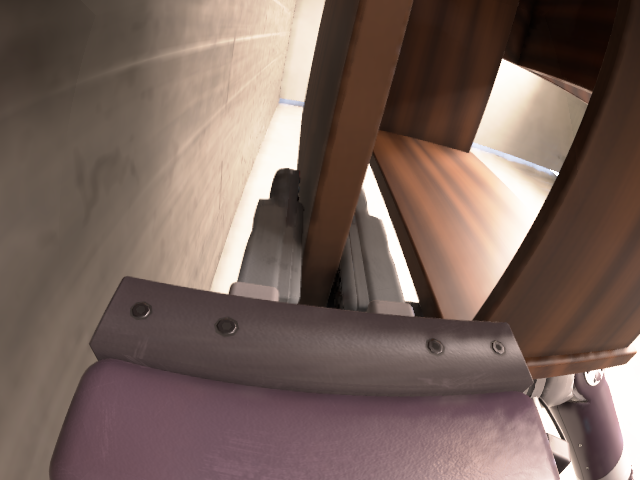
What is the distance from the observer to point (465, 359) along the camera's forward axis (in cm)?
6.4

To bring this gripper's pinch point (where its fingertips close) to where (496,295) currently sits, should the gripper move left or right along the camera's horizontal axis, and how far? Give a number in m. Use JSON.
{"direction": "right", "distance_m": 0.073}

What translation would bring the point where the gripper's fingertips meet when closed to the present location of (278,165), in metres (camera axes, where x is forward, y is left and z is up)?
(1.361, 0.191, 0.328)

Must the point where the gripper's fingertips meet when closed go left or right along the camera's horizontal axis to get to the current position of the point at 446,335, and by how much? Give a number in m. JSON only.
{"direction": "right", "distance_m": 0.031}

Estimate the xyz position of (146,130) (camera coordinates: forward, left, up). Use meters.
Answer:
(0.299, 0.179, 0.113)

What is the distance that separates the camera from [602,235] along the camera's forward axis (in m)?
0.098

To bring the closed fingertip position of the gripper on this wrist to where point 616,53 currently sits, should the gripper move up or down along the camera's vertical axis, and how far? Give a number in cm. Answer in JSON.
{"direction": "up", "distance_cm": 3.8}

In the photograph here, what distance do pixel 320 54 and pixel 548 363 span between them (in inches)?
9.08

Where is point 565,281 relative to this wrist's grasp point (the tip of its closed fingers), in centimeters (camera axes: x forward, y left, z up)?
(-4.0, -10.5, -3.6)

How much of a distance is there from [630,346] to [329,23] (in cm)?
30.2

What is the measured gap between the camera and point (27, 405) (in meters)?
0.136

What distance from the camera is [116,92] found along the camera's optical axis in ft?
0.718

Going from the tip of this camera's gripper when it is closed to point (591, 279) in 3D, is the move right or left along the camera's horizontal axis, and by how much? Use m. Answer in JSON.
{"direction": "right", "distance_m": 0.123}

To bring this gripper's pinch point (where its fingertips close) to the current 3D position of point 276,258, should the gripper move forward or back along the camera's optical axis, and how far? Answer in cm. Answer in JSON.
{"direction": "back", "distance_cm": 6.0}

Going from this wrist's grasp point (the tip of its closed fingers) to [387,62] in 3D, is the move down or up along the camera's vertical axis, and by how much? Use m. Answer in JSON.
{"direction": "up", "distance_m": 0.022}

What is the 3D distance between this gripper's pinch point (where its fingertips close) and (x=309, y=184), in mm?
38

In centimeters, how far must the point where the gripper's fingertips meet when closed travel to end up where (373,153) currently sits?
21.2

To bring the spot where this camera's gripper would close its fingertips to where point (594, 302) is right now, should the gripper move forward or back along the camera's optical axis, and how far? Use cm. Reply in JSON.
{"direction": "back", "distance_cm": 2.9}

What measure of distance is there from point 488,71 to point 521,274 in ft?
1.279

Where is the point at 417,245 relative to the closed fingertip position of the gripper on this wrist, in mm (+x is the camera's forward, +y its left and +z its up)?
(58, -66, -22)
